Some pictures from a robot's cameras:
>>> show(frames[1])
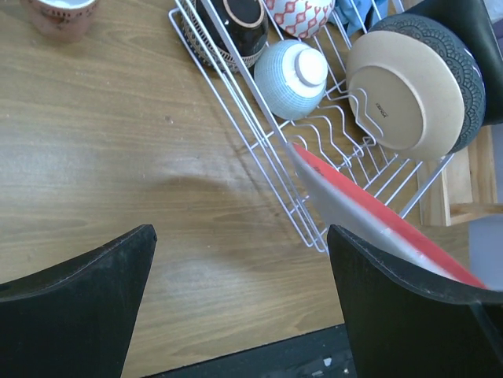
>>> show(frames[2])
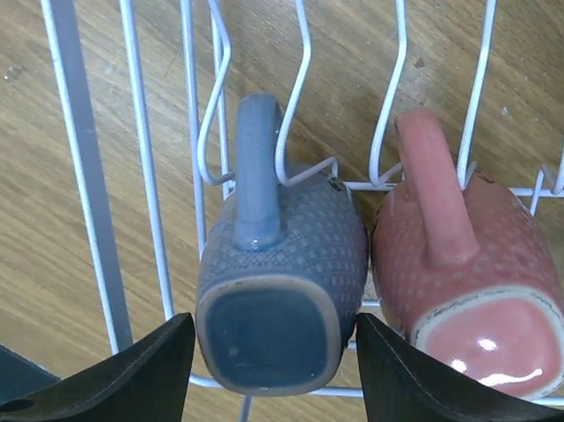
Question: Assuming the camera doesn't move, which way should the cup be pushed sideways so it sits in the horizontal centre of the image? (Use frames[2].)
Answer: Left.

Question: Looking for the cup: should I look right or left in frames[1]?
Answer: Left.

